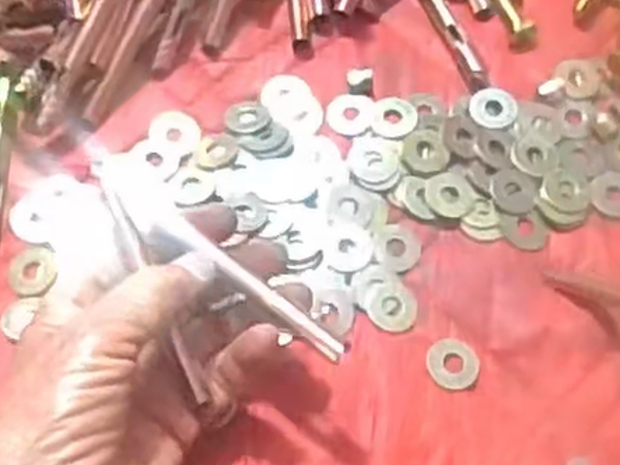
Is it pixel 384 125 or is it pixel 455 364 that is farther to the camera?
pixel 384 125

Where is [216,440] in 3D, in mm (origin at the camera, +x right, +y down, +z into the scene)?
(-37, 82, 365)

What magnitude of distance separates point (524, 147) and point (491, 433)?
0.442 feet

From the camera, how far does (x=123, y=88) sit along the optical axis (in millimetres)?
427

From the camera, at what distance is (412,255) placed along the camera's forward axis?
407 mm

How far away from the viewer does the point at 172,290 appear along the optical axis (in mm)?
319

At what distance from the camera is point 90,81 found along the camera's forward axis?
1.366 ft

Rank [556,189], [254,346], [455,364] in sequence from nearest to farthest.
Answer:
[254,346] → [455,364] → [556,189]

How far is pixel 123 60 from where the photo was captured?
1.397 ft

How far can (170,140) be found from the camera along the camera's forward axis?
1.383 feet

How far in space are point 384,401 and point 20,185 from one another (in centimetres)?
18.1

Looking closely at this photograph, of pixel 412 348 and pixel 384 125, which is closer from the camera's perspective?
pixel 412 348

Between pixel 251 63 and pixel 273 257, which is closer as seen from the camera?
pixel 273 257

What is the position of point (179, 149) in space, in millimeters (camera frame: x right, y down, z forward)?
(-58, -37, 420)

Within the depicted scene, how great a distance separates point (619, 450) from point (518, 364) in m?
0.05

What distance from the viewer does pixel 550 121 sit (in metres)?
0.44

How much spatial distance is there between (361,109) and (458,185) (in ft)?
0.18

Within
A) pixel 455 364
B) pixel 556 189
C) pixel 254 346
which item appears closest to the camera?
pixel 254 346

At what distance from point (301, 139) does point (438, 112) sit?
6.6cm

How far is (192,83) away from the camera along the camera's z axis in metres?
0.44

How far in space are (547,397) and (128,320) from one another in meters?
0.18

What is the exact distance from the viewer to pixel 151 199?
40.2cm

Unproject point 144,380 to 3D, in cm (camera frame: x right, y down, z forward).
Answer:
(-5.9, 5.3, 33.2)
